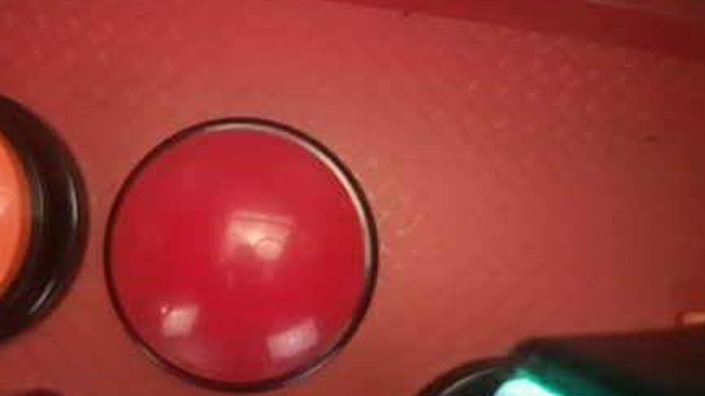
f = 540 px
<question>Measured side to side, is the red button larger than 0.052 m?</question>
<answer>yes</answer>
